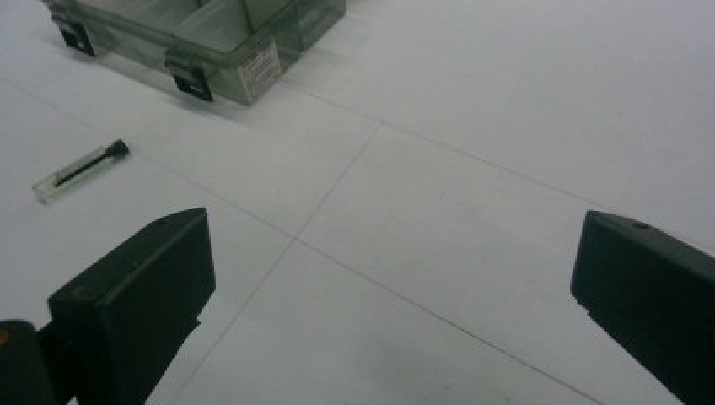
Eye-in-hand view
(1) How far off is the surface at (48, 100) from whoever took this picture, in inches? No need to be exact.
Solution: around 10 inches
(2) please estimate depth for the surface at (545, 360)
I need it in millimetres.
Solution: around 152 millimetres
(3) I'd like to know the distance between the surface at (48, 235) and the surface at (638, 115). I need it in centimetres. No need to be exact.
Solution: around 35 centimetres
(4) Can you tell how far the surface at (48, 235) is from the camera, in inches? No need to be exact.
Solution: around 8 inches
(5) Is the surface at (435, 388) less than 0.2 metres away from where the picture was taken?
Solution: yep
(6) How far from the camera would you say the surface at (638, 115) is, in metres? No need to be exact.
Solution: around 0.22 metres
